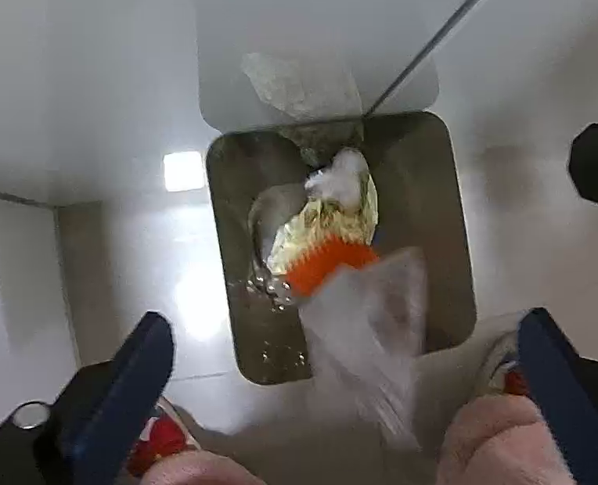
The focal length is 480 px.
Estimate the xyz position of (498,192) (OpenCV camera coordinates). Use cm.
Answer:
(32.1, -7.7, 72.9)

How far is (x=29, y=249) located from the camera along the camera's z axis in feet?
1.700

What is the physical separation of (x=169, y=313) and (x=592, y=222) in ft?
2.408

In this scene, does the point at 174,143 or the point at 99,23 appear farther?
the point at 174,143

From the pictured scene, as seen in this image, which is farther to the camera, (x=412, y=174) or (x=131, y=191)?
(x=131, y=191)

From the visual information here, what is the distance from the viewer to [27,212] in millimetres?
520

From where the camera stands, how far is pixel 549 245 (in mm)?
748

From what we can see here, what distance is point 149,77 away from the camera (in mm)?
221

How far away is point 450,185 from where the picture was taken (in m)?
0.371

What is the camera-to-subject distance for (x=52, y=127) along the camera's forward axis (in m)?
0.274

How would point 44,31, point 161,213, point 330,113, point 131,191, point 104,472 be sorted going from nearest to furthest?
point 104,472, point 44,31, point 330,113, point 131,191, point 161,213

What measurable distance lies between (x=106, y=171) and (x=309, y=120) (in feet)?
0.700

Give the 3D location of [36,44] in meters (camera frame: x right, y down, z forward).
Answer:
(-0.107, -0.074, 0.159)

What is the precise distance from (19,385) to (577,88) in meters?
0.616

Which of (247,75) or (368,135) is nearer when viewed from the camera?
(247,75)

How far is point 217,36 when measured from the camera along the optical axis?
18.7 cm

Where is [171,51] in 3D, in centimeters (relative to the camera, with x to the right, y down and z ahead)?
(-5.8, -8.3, 19.6)

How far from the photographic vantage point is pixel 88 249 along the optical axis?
66.1 centimetres

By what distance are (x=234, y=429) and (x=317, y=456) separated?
138mm

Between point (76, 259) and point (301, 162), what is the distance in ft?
1.429

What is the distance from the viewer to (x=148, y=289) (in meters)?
0.671

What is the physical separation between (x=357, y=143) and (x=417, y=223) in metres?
0.083

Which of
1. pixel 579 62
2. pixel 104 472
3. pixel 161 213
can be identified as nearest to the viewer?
pixel 104 472
